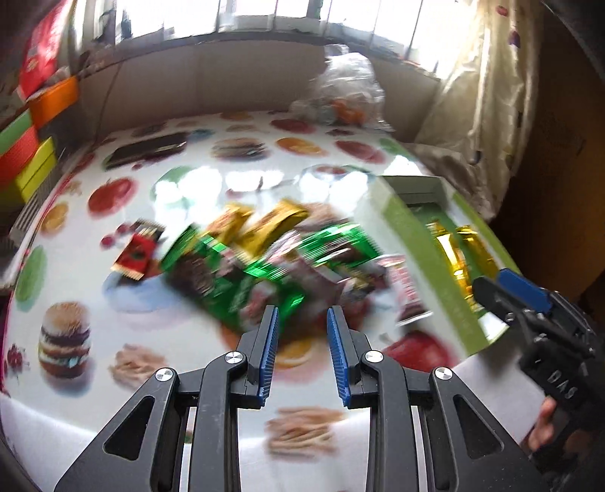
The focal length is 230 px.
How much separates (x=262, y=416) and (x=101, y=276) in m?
0.21

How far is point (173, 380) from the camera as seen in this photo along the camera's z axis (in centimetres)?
6.3

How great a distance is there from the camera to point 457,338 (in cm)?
18.9

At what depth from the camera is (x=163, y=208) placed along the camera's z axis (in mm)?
244

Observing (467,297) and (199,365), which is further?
(467,297)

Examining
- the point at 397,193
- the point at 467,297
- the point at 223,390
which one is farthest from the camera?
the point at 397,193

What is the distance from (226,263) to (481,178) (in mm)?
730

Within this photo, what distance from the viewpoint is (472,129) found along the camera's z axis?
1.666ft

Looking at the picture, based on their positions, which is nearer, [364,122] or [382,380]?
[382,380]

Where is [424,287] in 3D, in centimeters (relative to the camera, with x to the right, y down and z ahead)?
(13.4, 3.6, 22.4)

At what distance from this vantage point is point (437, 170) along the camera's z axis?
58.5cm

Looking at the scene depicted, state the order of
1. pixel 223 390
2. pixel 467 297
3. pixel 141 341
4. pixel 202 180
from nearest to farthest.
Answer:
pixel 223 390, pixel 141 341, pixel 467 297, pixel 202 180

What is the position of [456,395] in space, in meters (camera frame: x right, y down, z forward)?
(0.050, 0.045, 0.051)

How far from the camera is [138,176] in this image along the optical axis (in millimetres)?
280

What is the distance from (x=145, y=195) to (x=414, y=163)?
0.48 meters

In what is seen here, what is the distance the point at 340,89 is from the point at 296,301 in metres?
0.47

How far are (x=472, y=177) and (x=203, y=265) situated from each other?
76.0 centimetres

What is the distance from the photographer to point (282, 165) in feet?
1.09

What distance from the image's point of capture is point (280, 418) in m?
0.14

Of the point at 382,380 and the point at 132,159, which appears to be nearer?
the point at 382,380

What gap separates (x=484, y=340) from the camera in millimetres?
154

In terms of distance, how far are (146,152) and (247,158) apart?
0.20 meters

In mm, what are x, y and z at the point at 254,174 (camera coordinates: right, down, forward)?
(-65, -110, 306)
